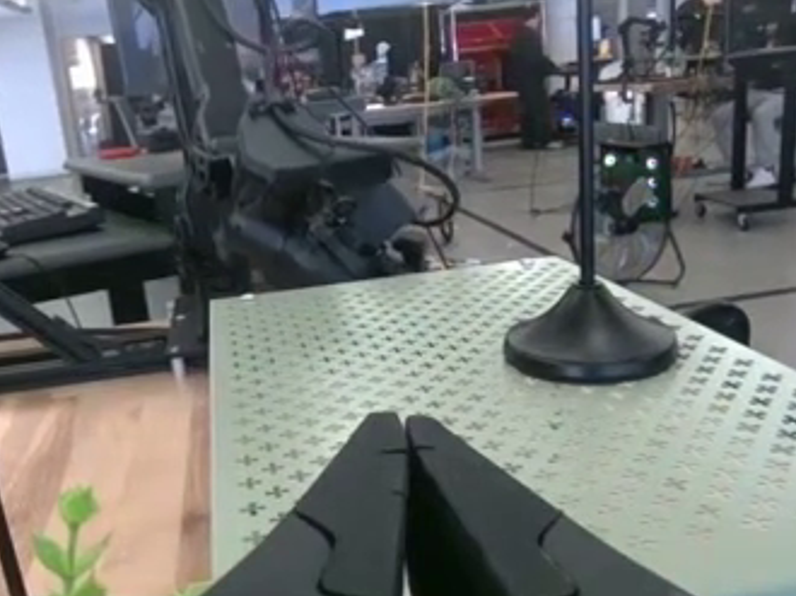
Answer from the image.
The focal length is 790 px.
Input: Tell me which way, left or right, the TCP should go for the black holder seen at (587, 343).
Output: right
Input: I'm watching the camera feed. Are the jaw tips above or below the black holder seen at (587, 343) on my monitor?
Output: below
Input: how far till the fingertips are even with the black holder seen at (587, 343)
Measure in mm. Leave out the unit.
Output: 185
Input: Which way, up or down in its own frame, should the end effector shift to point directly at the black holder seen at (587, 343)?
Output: down
